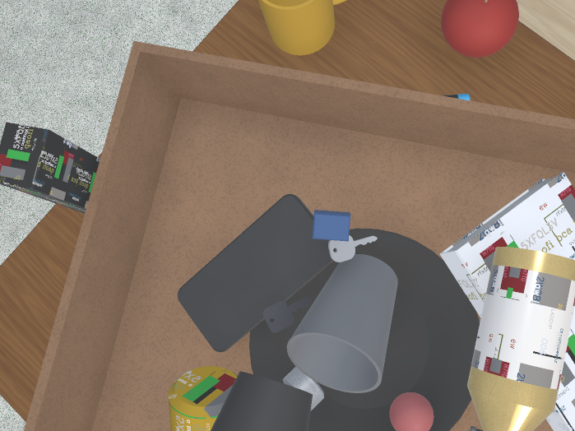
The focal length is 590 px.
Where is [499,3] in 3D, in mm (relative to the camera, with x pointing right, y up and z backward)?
(199, 199, -554)

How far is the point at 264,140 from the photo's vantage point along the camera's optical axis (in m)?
0.631

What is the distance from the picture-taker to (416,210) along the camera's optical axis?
1.959ft

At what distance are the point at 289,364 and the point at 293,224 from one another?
0.141 meters

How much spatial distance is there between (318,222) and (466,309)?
0.557ft

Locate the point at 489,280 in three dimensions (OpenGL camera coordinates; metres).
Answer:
(0.160, -0.051, -0.468)

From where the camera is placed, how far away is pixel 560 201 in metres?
0.513

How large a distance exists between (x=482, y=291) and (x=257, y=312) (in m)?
0.209

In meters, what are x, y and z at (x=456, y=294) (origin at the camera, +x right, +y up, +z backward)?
(0.160, -0.075, -0.559)

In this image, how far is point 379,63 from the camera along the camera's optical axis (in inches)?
24.82

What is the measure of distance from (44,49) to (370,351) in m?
1.450

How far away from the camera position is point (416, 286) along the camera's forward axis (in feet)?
1.892

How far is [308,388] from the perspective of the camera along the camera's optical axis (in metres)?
0.523

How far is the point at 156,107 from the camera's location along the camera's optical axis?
1.957ft

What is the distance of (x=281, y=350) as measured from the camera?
58.2 cm

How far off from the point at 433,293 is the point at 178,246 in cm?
26.4

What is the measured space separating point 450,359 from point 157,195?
0.343 metres

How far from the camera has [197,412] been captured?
491 mm
